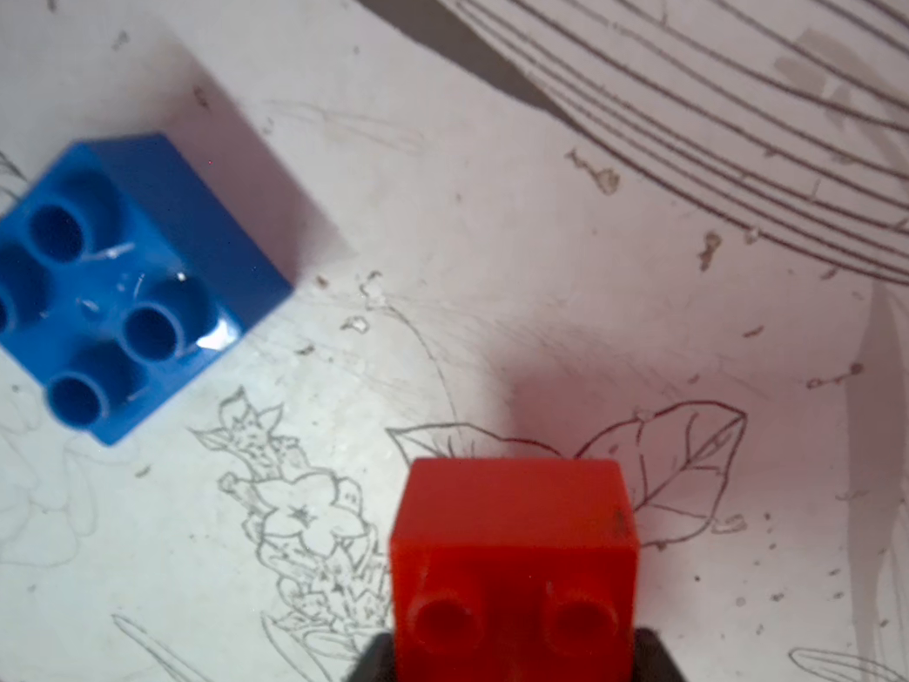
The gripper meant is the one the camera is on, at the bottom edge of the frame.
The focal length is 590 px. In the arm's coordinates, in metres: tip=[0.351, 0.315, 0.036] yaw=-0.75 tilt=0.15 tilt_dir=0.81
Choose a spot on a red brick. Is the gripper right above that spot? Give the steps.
Red brick: pixel (510, 634)
Where the gripper would land: (519, 666)
Gap right in the picture ≈ -0.001 m
Gap up in the picture ≈ 0.018 m
Picture right, in the arm's axes = (cos(yaw), sin(yaw)) = (cos(-0.75), sin(-0.75)) = (0.732, -0.682)
Picture up, in the arm's axes = (-sin(yaw), cos(yaw)) = (0.682, 0.732)
Move = gap right × picture right + gap up × picture up = -0.001 × (0.732, -0.682) + 0.018 × (0.682, 0.732) = (0.012, 0.014) m
Target = tip + move = (0.351, 0.315) + (0.012, 0.014) = (0.363, 0.329) m
Distance to move = √(0.012² + 0.014²) = 0.018 m
Lined up (within 0.02 m)? 0.018 < 0.02, so yes
